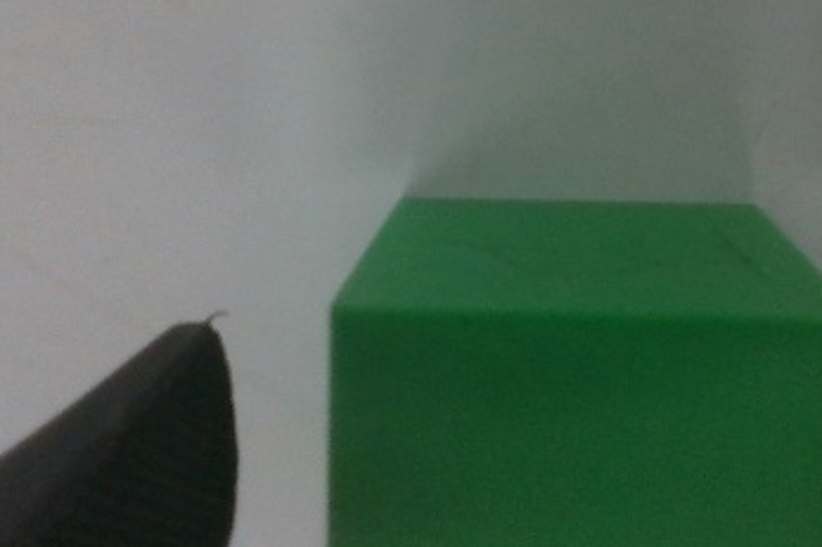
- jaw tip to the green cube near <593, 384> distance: 0.5 in
